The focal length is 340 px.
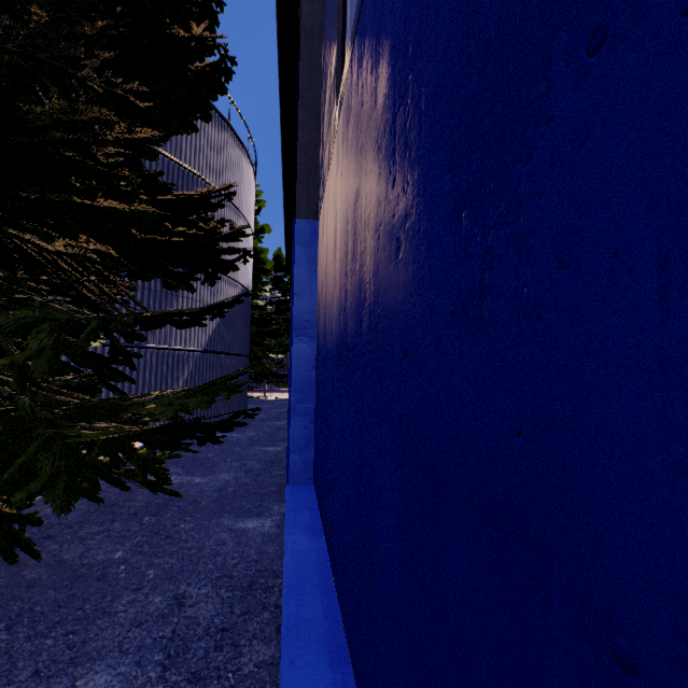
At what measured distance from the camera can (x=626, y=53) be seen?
1.72 ft

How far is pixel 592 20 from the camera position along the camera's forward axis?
583 millimetres

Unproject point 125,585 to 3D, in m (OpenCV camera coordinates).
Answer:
(-2.16, 2.38, 3.40)

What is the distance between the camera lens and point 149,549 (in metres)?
4.07

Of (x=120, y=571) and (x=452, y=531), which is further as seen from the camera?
(x=120, y=571)

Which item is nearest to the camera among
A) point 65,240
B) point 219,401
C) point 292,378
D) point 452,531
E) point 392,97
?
point 452,531

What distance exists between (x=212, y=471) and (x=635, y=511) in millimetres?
7865

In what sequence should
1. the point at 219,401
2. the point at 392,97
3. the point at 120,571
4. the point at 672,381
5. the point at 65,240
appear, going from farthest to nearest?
the point at 219,401 > the point at 120,571 > the point at 65,240 > the point at 392,97 > the point at 672,381

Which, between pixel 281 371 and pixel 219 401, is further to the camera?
pixel 281 371

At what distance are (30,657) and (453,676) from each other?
3.33 m

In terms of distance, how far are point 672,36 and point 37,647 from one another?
4457 mm

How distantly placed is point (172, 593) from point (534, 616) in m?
3.76

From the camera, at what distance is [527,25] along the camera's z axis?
2.46ft

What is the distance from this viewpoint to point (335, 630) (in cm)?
279

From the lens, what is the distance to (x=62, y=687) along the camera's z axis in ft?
7.56

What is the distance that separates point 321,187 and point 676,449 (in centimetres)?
667

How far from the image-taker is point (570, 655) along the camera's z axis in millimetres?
597

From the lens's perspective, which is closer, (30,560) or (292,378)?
(30,560)

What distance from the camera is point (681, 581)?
43 centimetres

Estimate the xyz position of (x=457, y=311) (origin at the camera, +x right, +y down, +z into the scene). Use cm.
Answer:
(34, -10, 103)

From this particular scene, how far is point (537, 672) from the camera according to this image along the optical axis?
0.67 m

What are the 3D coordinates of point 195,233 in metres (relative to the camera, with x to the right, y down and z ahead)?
(-1.51, -1.13, 3.50)

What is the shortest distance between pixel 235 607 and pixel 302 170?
6.88 meters
